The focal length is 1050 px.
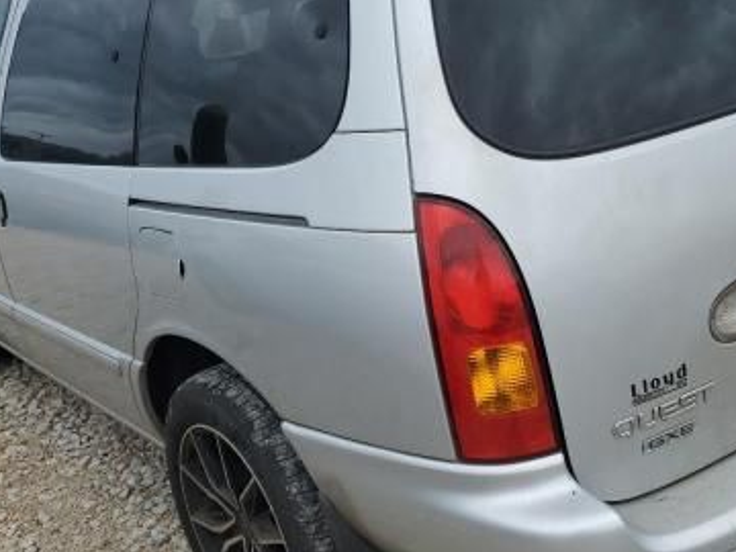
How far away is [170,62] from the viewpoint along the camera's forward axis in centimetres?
263

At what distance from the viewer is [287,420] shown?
2.30 meters

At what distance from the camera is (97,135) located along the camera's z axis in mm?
2920

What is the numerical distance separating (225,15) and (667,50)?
3.40 ft

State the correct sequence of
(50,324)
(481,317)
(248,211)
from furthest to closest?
(50,324) > (248,211) > (481,317)

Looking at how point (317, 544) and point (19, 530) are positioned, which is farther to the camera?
point (19, 530)

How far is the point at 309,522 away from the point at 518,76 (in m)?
1.06

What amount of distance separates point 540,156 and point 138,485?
2364 millimetres

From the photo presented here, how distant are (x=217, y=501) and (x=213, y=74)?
1074 millimetres

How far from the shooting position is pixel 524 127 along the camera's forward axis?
6.23 ft

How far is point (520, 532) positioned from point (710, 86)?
94 cm

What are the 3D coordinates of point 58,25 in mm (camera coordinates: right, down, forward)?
(-948, -770, 3254)

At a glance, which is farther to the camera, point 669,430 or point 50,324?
point 50,324

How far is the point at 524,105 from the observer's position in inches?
75.1

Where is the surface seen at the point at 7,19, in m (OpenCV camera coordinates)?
(-1.22, -0.87, 3.60)

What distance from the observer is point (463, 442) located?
1910mm

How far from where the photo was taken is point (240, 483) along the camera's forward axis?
263 cm

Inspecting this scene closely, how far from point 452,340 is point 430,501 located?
0.34 metres

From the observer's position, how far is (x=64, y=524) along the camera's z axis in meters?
3.60

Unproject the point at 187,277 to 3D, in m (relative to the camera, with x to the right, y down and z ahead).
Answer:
(-0.42, 0.00, 2.47)

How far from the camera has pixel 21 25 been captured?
3.48 metres

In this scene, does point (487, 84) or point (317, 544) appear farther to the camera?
point (317, 544)

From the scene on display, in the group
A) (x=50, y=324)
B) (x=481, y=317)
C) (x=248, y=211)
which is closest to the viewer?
(x=481, y=317)
